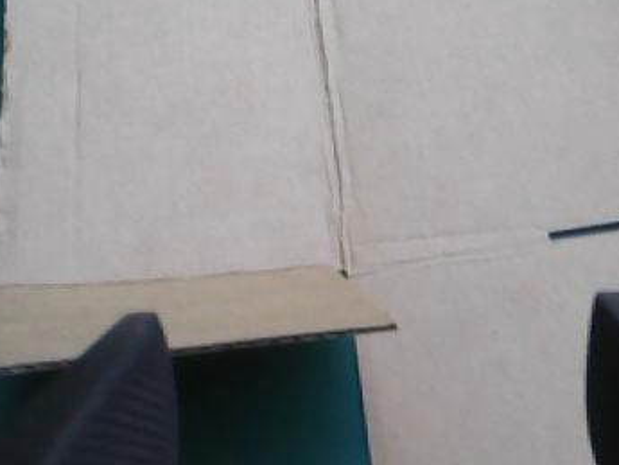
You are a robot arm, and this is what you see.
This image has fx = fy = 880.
The distance between the lens and the spot at pixel column 112, row 218 is 0.270 m.
The spot at pixel column 34, row 61 has a depth from the camera of 0.299 m.
The distance separating the spot at pixel column 322, row 200 and the spot at pixel column 112, row 218 is roughly 0.063 m.
The spot at pixel column 582, row 196 is at a depth of 0.256 m.
The actual distance between the spot at pixel column 277, row 397 and the spot at pixel column 582, row 196 is close to 0.104 m.
A string stretched from the spot at pixel column 341, row 87 to the spot at pixel column 569, row 117 would measure 0.072 m.
The z-distance from the camera to the spot at pixel column 277, row 397 is 0.243 m.
Seen from the camera, the spot at pixel column 341, row 87 lies at a depth of 0.283 m.
